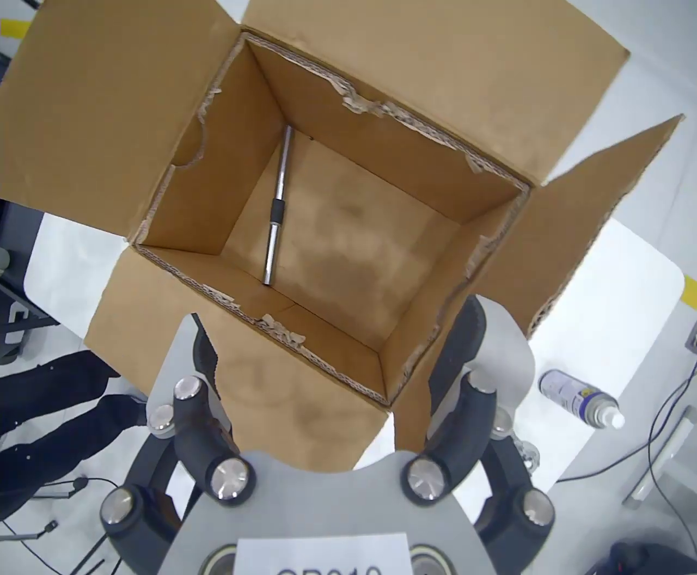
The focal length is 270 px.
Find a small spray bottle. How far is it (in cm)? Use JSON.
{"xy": [580, 398], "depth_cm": 30.9}
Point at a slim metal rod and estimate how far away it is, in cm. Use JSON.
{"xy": [276, 206], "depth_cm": 38.1}
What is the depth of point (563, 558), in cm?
92.4
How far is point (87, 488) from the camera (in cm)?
119.1
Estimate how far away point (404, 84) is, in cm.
21.4
